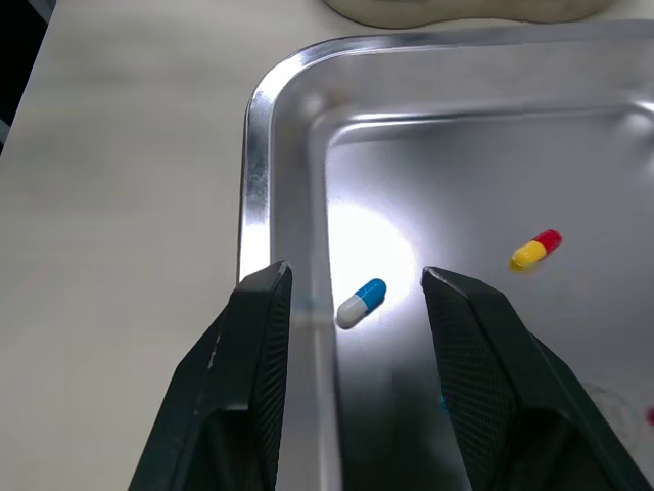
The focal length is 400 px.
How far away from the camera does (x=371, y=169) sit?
17.4cm

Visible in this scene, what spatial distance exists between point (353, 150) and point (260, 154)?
47 mm

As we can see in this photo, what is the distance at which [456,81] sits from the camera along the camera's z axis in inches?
6.85

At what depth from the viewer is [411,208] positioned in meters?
0.165

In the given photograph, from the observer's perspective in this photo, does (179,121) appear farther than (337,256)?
Yes

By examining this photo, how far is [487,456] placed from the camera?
0.065 meters

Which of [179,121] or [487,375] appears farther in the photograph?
[179,121]

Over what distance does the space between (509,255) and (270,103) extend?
11.2 centimetres

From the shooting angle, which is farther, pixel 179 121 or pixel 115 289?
pixel 179 121

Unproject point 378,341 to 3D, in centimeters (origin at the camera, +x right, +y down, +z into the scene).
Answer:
(1.8, 3.3, 14.2)

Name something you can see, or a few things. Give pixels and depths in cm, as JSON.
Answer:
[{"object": "red-yellow capsule", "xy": [535, 250], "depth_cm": 15.0}, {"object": "blue-white capsule", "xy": [360, 304], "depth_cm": 14.7}]

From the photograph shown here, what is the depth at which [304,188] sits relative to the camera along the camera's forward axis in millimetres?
170

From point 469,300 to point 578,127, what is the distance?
0.154m

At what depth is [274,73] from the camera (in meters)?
0.164

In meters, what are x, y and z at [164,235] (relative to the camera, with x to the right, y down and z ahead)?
(-0.067, -0.004, 0.162)

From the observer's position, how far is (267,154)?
152 millimetres

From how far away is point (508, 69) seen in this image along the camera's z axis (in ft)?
0.565

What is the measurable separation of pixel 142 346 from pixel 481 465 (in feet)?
0.396
